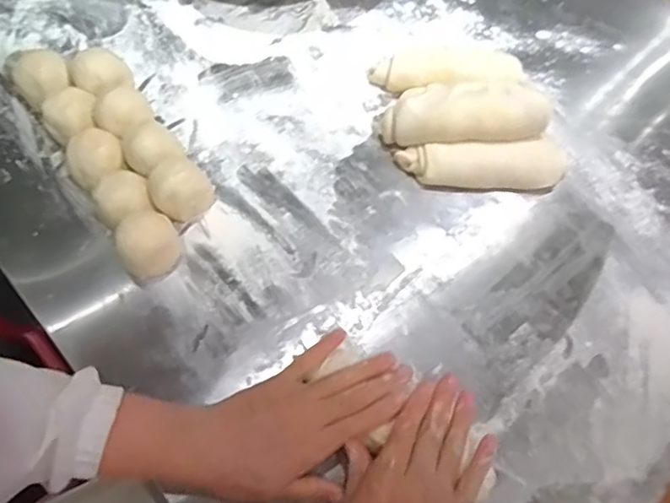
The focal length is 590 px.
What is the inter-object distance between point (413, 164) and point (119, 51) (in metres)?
0.352

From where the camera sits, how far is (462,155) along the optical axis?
22.76 inches

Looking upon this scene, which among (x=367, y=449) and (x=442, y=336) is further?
(x=442, y=336)

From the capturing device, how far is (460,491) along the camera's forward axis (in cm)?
44.1

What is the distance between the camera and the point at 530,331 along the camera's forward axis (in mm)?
542

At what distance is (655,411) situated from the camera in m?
0.511

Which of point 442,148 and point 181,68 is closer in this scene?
point 442,148

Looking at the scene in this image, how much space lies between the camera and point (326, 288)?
547 millimetres

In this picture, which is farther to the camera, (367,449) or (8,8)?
(8,8)

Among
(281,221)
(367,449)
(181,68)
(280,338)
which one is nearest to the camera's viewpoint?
(367,449)

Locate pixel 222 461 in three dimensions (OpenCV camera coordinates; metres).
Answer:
(-0.081, 0.152, 0.426)

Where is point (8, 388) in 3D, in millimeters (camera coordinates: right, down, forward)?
(-219, 92, 394)

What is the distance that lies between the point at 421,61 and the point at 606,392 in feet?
1.218

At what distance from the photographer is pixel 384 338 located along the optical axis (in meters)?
0.532

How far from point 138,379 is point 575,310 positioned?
39.6 cm

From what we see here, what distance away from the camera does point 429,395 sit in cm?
46.7

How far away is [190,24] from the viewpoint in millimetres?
681

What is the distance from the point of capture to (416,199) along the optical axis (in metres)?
0.592

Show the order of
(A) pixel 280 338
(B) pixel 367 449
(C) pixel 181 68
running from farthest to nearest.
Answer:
1. (C) pixel 181 68
2. (A) pixel 280 338
3. (B) pixel 367 449

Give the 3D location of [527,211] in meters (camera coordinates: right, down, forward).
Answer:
(0.192, -0.040, 0.586)

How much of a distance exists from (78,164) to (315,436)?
335 millimetres

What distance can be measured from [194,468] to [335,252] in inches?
9.16

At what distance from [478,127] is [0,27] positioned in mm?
553
